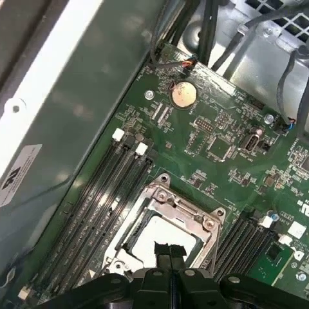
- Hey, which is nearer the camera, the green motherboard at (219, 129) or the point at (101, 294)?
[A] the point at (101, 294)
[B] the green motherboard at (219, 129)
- A
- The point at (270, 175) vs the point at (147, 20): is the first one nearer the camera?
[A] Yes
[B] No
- B
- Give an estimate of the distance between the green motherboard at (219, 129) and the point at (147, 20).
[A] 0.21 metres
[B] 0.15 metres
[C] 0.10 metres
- C
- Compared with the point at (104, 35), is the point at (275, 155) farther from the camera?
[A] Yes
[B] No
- A
